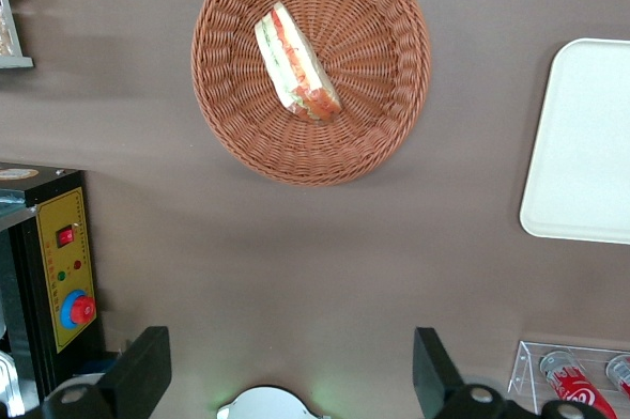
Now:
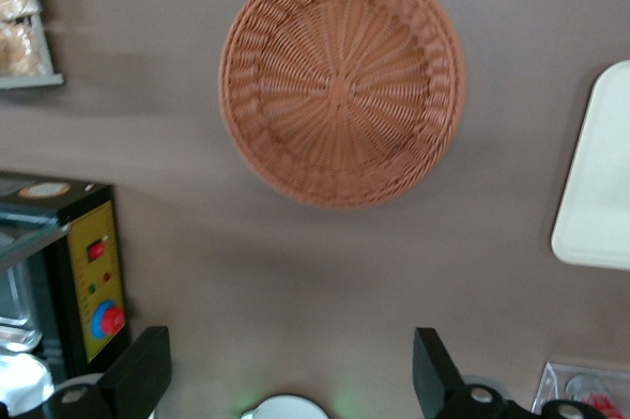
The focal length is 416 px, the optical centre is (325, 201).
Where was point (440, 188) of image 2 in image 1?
[411, 166]
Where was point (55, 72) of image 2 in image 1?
[23, 55]
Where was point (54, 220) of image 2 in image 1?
[20, 201]
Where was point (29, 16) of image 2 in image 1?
out of view
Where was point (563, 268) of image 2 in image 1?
[532, 242]
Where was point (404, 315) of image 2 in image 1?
[381, 297]
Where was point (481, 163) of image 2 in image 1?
[450, 140]
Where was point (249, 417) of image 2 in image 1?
[226, 411]
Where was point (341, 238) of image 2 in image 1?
[316, 220]
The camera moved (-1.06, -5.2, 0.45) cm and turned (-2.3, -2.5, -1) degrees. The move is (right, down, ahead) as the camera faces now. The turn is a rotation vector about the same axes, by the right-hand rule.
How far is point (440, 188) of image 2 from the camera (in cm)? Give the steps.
Match in image 1: (411, 166)
Lens distortion: small
Without the rotation = (411, 166) rotated by (2.3, 2.5, 1) degrees = (431, 150)
Shift in y = 150 - 188 = -38 px
Pixels from centre = 150 - 201 = -51 px
Depth = (focal length * move down - pixels from centre * move ahead) / shift = (416 * (-5.2) - (-51) * 0.45) / (-38) = (-2163.2 - (-22.95)) / (-38) = -2140.25 / (-38) = 56.3 cm
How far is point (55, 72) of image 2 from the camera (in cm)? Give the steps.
Match in image 1: (23, 55)
Lens distortion: small
Without the rotation = (23, 55) rotated by (2.3, 2.5, 1) degrees = (48, 36)
Shift in y = 36 - 72 = -36 px
Pixels from centre = 36 - 201 = -165 px
Depth = (focal length * move down - pixels from centre * move ahead) / shift = (416 * (-5.2) - (-165) * 0.45) / (-36) = (-2163.2 - (-74.25)) / (-36) = -2088.95 / (-36) = 58.0 cm
